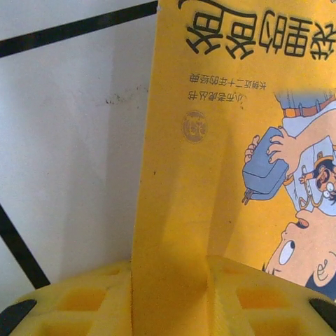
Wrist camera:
**Question:** What distance separates the book located at column 257, row 140 from the camera? Roughly is fine. Write numbers in words.
**Answer:** four inches

**Question:** in the cam frame, jaws up or down toward the book located at column 257, row 140
**Answer:** up

**Question:** am i left of the book located at column 257, row 140
(Y/N)
**Answer:** Y

